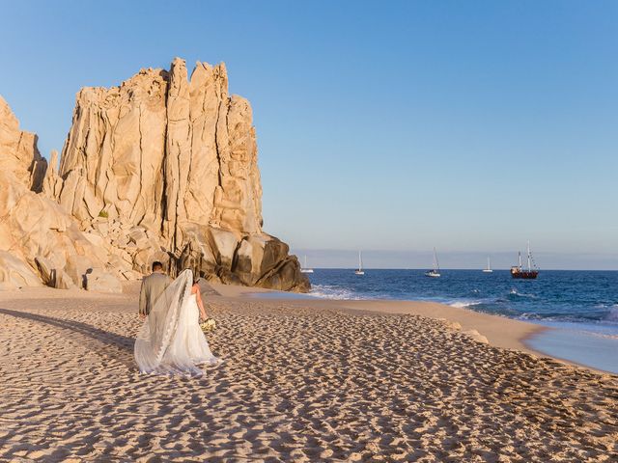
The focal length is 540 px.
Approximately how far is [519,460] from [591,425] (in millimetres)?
2288

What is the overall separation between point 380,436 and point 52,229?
129 ft

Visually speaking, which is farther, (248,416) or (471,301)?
(471,301)

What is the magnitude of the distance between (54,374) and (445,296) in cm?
5996

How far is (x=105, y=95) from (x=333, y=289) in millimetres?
38118

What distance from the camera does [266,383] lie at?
10477mm

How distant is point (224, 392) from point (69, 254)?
113 feet

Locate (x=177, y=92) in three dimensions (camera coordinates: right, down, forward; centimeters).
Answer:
(-1640, -1737, 6775)

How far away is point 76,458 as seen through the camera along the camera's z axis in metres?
5.93

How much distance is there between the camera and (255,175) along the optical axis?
78688 mm

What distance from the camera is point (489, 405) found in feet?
29.8

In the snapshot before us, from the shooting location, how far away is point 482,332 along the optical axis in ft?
73.7

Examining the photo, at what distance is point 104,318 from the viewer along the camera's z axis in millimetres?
20750

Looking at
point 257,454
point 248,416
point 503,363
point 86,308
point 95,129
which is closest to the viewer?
point 257,454

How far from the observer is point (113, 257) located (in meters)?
50.5

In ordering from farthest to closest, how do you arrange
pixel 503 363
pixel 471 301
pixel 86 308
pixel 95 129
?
1. pixel 95 129
2. pixel 471 301
3. pixel 86 308
4. pixel 503 363

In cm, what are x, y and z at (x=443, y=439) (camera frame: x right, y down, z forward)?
(177, 273, 714)

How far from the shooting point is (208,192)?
66.8m

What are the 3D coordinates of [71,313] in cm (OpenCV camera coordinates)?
(-986, 339, 2264)

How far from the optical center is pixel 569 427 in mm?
7891

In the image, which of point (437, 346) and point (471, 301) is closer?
point (437, 346)

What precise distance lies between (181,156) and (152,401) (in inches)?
2357

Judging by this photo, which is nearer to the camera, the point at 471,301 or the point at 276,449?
the point at 276,449
